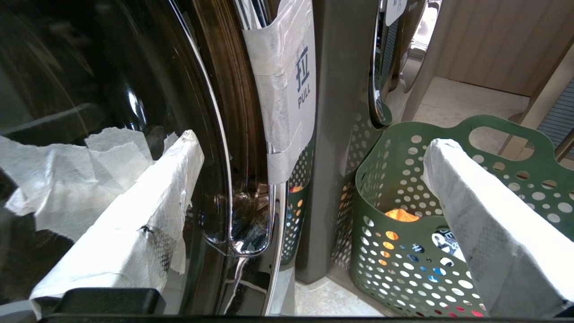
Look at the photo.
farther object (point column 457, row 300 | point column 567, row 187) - Point column 567, row 187.
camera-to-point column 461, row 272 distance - 14.9 inches.
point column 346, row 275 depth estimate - 22.5 inches.
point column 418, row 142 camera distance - 23.3 inches.
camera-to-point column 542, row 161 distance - 19.1 inches.
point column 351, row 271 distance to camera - 21.6 inches.
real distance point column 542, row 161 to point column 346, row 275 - 15.6 inches.
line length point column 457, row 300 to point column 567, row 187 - 11.2 inches.
